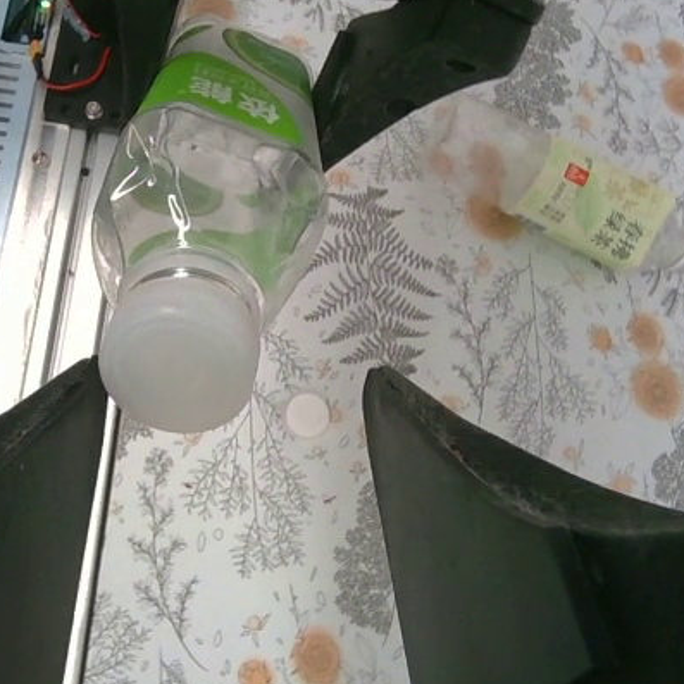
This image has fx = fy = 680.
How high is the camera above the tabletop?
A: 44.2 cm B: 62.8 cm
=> A
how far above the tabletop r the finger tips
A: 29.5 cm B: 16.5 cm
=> A
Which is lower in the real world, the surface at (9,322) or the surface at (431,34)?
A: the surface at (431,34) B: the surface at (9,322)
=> B
